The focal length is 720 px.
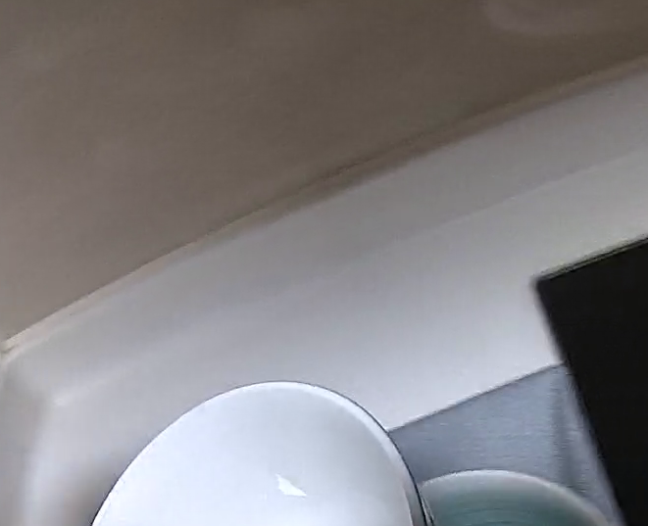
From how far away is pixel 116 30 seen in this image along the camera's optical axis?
37.1 cm

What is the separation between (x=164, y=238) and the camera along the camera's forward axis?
45.6 centimetres

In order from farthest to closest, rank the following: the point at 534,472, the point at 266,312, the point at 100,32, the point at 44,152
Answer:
the point at 266,312
the point at 44,152
the point at 100,32
the point at 534,472

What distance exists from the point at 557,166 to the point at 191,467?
0.310 meters

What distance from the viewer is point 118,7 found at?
36.3cm

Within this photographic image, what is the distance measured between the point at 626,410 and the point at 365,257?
0.658ft

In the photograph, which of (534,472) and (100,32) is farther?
(100,32)

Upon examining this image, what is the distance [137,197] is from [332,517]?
0.310 m

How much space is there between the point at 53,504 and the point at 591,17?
434 mm

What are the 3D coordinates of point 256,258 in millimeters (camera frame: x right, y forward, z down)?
(-42, 450, -3)

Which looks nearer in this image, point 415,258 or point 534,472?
point 534,472

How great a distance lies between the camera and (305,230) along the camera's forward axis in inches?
17.32

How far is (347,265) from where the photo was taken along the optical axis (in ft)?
1.478

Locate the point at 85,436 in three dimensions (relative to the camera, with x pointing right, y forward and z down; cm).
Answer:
(-16.1, 46.1, 11.0)

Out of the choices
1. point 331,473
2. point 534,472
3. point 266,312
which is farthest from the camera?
point 266,312

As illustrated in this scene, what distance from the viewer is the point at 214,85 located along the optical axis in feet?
1.295

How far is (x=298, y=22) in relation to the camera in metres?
0.375

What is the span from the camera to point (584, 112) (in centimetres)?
39.6

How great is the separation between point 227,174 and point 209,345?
0.110m

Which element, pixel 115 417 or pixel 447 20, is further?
pixel 115 417

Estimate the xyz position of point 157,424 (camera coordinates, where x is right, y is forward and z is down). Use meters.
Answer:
(-0.103, 0.433, 0.095)

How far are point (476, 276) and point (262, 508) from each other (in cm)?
24.7

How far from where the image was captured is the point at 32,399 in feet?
1.628
